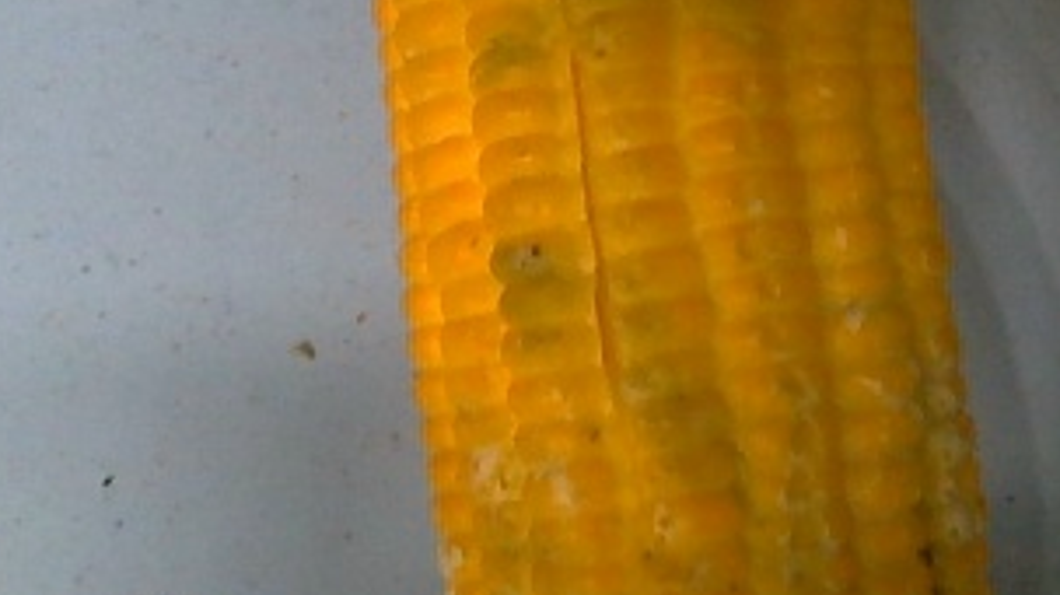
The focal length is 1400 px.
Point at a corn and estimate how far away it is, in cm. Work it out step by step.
Pixel: (704, 470)
Opposite edges: (426, 460), (960, 385)
Size in pixels = √((960 - 426)² + (460 - 385)²) = 539 px
Real size ≈ 4.3 cm
Depth = focal length · real size / size in pixels = 1400 · 4.3 / 539 = 11.2 cm
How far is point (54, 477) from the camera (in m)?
0.148
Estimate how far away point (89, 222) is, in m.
0.150
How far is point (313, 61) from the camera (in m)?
0.150
